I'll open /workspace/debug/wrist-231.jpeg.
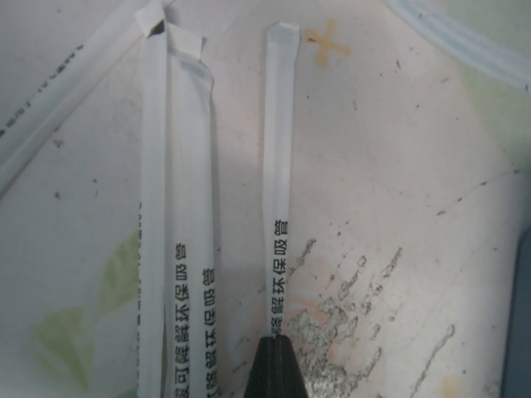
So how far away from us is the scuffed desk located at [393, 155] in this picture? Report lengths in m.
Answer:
0.110 m
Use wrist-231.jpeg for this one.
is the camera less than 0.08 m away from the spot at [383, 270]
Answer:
No
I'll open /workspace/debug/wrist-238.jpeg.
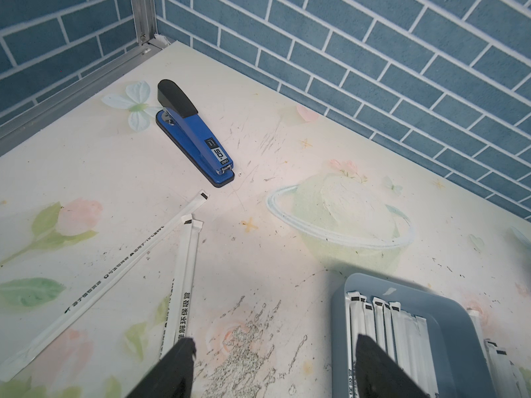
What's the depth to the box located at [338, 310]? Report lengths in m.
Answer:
0.252 m
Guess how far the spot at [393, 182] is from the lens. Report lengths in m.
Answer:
0.453 m
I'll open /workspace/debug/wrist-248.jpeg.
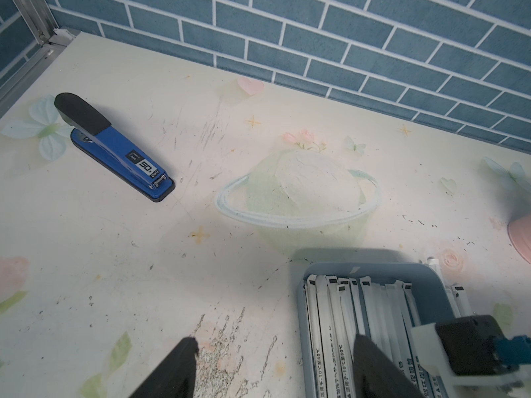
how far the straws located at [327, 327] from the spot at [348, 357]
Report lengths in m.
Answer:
0.036 m
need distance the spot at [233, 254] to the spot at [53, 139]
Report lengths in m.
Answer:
0.284 m
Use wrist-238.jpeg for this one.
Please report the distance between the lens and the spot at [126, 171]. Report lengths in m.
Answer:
0.298 m
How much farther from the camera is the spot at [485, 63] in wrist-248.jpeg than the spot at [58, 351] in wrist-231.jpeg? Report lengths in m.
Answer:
0.340 m
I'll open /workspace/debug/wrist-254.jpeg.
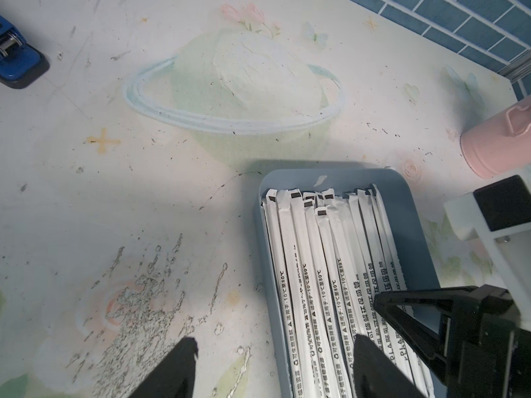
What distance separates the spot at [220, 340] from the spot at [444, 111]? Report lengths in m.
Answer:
0.502 m
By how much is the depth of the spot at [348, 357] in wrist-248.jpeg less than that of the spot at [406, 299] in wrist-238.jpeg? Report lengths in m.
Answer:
0.053 m
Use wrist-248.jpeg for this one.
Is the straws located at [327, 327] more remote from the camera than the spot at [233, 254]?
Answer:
No
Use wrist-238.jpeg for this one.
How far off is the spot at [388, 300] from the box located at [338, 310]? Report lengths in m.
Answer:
0.093 m
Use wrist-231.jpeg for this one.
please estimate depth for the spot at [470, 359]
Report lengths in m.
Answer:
0.104 m
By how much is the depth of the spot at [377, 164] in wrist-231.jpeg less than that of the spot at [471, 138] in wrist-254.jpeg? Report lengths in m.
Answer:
0.269 m
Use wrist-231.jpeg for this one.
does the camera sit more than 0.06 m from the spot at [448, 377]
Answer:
Yes
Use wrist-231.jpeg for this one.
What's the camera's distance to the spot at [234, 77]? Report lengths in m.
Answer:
0.104 m
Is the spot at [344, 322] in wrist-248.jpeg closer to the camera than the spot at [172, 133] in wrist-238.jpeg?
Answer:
Yes
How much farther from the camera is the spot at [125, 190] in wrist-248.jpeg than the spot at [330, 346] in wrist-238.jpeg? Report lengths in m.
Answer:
0.051 m
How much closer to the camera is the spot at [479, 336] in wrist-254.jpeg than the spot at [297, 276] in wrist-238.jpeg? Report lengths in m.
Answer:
0.149 m
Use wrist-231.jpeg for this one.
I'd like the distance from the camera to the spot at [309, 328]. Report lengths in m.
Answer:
0.097 m
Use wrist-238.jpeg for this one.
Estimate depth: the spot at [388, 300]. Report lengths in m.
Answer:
0.292 m
